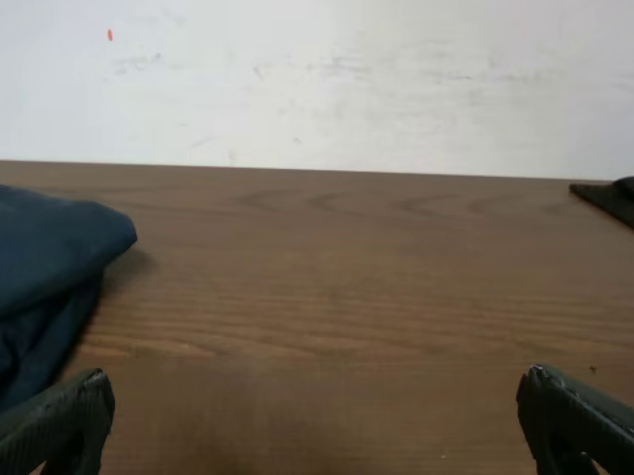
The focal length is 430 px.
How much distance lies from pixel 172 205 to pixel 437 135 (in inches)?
14.55

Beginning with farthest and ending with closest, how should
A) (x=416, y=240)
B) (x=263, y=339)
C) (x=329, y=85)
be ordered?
(x=329, y=85) > (x=416, y=240) > (x=263, y=339)

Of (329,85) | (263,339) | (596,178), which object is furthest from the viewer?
(596,178)

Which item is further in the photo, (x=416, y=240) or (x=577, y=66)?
(x=577, y=66)

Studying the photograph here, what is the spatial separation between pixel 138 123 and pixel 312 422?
466 millimetres

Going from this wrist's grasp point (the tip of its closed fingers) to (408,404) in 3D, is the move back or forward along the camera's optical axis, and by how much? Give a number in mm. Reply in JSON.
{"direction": "forward", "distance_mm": 196}

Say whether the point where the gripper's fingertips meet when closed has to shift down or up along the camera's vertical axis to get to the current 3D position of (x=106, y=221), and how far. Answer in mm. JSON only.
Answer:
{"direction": "up", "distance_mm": 47}

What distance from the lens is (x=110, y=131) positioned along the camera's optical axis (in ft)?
1.884

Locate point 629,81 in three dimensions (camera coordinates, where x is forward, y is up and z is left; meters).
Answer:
(0.581, 0.214, -0.428)

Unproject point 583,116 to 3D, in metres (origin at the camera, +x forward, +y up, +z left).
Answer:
(0.603, 0.171, -0.377)

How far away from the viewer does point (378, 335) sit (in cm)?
34.5

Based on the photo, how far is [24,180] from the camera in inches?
21.09

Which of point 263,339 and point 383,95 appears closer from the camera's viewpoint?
point 263,339

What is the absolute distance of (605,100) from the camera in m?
0.593

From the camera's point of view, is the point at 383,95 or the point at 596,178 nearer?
the point at 383,95

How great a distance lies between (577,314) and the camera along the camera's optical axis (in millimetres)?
383

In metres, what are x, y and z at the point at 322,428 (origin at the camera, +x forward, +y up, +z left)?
(0.272, -0.122, -0.004)

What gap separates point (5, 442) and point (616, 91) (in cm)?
73.6

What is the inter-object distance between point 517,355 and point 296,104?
402 millimetres

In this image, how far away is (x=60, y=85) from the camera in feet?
1.783

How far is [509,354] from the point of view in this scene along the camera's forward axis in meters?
0.337

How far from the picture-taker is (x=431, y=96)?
1.885 feet

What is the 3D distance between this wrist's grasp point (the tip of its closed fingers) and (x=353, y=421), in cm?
20.3

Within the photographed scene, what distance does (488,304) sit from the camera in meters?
0.388

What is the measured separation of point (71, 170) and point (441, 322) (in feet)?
1.650

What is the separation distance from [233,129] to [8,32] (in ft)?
0.940

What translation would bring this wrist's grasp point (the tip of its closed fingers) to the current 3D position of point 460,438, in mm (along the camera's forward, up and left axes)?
(176, -94, -92)
